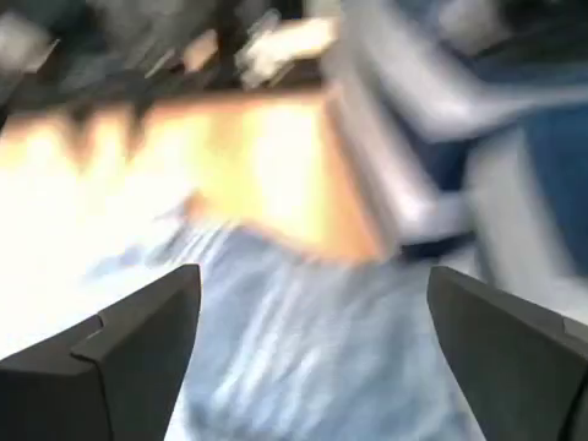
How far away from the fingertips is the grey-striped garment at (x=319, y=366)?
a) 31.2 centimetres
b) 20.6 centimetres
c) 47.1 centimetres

b) 20.6 centimetres

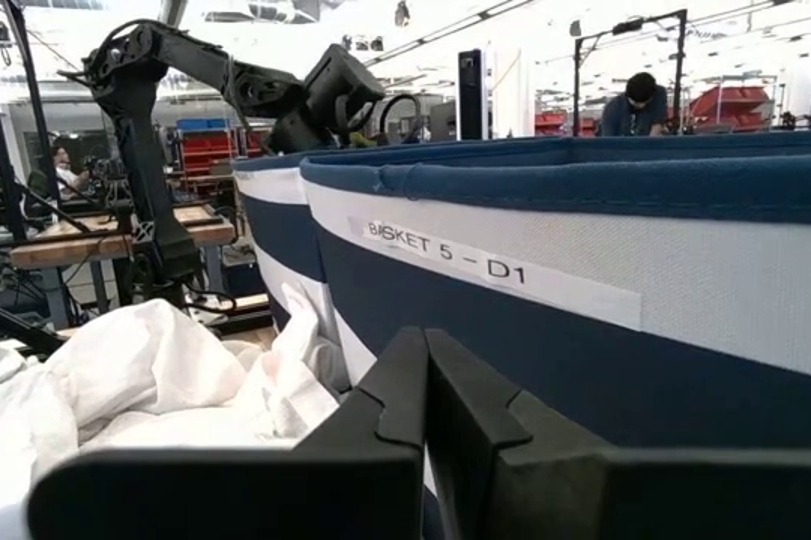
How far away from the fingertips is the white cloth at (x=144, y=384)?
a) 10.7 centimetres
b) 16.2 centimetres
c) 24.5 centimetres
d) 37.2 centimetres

d) 37.2 centimetres

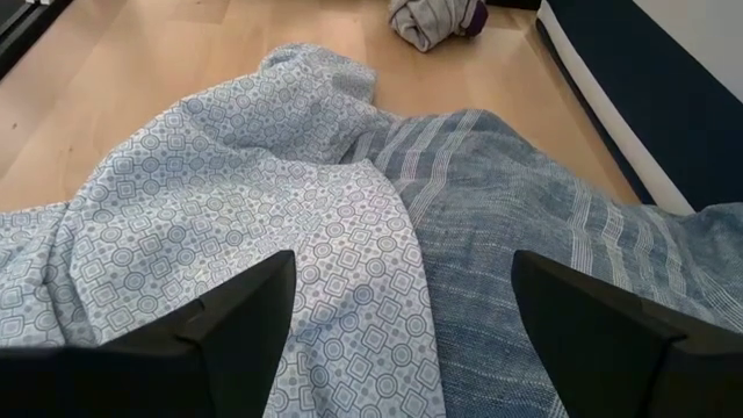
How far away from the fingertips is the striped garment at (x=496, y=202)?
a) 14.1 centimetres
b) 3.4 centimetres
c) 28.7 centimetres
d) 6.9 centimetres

d) 6.9 centimetres

